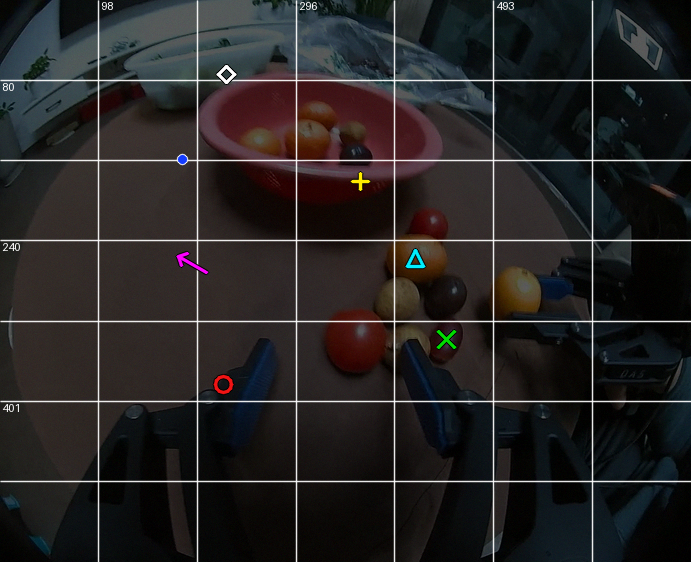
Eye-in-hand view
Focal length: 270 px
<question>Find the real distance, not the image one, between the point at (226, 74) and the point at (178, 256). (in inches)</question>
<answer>Somewhere around 9.4 inches.</answer>
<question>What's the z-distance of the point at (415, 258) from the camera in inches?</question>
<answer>5.9 inches from the camera.</answer>
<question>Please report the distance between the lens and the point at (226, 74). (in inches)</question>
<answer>About 9.0 inches.</answer>
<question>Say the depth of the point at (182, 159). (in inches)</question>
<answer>The camera is 7.9 inches from the point at (182, 159).</answer>
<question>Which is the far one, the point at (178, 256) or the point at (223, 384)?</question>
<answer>Looks like the point at (178, 256).</answer>
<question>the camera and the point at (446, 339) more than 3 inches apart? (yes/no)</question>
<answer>Yes</answer>
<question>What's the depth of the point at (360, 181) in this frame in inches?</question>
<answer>That's 5.4 inches.</answer>
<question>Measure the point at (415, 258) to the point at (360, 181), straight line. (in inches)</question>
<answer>It comes to 2.1 inches.</answer>
